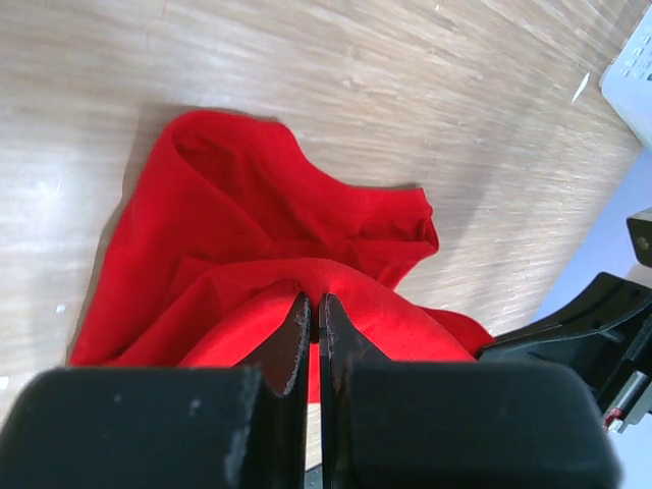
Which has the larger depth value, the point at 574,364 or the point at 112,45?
The point at 574,364 sits farther back.

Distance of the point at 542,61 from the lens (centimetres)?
It's about 33.5cm away.

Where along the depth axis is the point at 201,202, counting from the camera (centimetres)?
Looks like 21.6cm.

